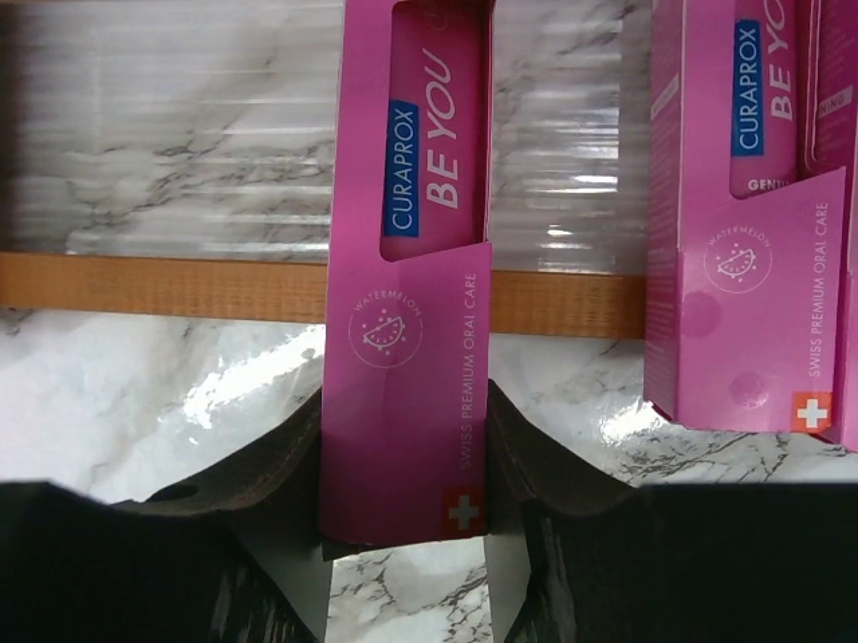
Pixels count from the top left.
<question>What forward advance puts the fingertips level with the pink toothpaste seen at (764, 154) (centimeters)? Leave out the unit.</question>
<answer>3.0</answer>
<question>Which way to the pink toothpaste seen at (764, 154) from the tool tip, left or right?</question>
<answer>right</answer>
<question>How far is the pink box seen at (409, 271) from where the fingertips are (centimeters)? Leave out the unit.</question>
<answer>5.0</answer>
